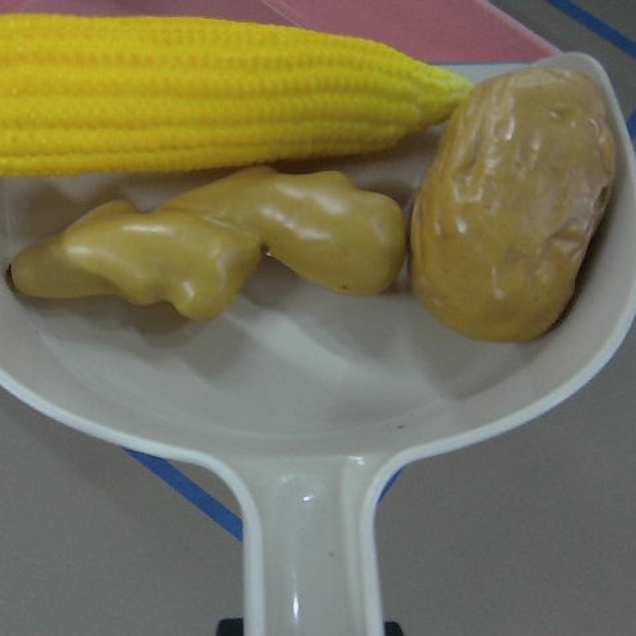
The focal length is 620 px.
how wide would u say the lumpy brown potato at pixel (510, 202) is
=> 0.049 m.
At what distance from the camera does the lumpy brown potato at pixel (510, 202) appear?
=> 0.167 m.
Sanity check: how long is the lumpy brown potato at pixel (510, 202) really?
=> 0.080 m.
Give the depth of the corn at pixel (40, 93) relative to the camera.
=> 0.168 m.
